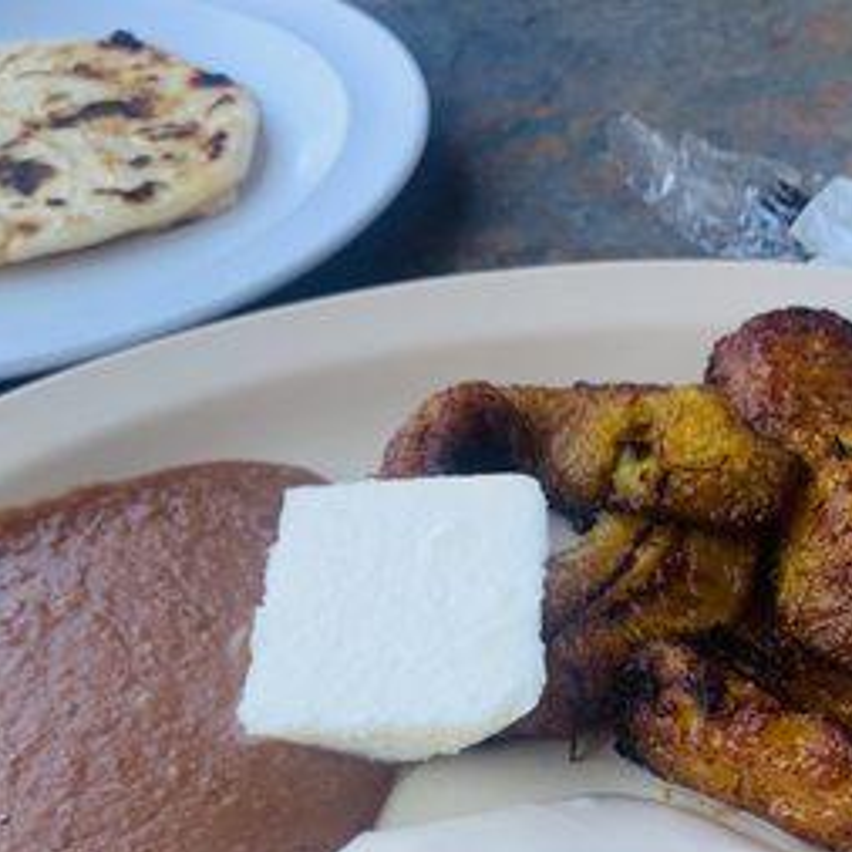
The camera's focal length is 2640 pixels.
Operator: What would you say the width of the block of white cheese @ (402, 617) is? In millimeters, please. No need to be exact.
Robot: 48
